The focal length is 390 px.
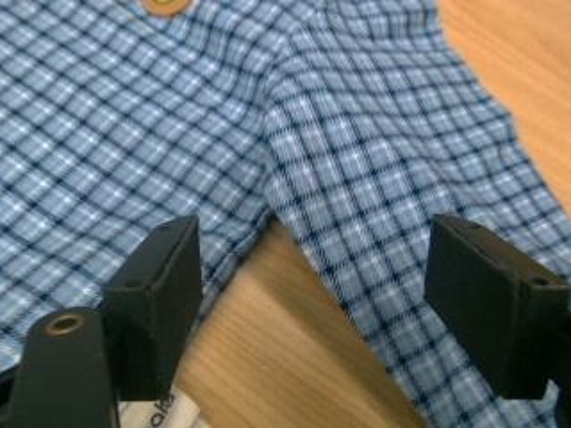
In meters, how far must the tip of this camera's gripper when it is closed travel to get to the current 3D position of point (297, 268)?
0.02

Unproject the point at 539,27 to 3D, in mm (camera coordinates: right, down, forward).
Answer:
(131, -96, 201)

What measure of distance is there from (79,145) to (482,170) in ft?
0.50

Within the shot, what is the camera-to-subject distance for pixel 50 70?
0.15 meters

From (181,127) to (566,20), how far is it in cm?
21.0

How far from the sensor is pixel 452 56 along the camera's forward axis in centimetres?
17.8

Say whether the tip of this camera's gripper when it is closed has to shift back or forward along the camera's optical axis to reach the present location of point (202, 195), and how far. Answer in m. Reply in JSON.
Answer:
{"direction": "forward", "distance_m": 0.024}

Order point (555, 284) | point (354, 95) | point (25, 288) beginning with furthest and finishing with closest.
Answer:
point (354, 95)
point (25, 288)
point (555, 284)

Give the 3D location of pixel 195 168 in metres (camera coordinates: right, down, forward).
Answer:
(-0.033, -0.016, 0.140)

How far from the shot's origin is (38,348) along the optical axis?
54mm

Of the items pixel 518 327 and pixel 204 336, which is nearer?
pixel 518 327

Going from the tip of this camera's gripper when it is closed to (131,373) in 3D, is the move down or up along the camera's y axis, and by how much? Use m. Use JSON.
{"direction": "down", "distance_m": 0.021}

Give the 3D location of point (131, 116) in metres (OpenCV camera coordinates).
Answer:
(-0.058, -0.037, 0.145)

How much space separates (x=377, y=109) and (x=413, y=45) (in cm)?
5.7

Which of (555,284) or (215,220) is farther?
(215,220)

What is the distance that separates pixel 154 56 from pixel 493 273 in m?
0.15

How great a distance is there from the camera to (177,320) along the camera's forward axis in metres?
0.08

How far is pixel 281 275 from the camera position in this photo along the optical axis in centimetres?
13.1

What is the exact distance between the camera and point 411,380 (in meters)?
0.12

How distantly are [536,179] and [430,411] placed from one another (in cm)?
9.9

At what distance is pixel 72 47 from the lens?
0.502 feet

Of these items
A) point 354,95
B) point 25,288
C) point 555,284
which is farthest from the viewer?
point 354,95

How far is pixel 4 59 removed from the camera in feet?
0.48

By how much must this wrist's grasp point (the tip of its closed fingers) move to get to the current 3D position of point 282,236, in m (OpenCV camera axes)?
(-0.008, 0.001, 0.024)

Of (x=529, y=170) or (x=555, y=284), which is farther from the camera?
(x=529, y=170)

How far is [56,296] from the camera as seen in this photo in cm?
11.4

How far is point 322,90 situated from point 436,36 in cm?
9.0
